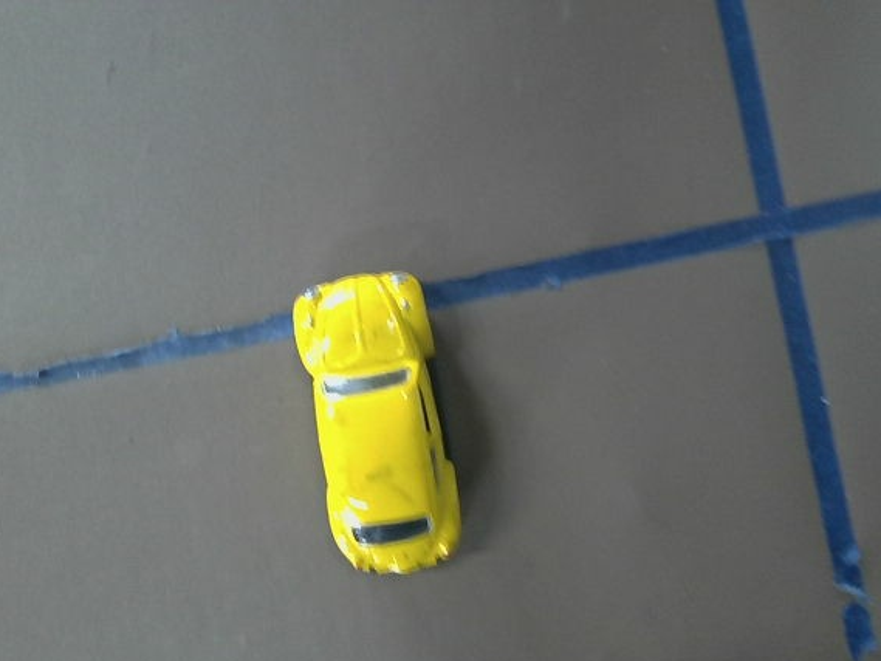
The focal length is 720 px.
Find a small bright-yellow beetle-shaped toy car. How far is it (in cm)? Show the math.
Pixel: (361, 325)
Edges: (352, 276), (407, 571)
Apparent span = √((407 - 352)² + (571 - 276)²) = 300 px
Actual span ≈ 10.6 cm
Distance from the camera = focal length × actual span / apparent span = 720 × 10.6 / 300 = 25.4 cm
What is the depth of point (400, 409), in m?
0.243
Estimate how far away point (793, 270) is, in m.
0.263
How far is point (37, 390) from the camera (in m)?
0.281
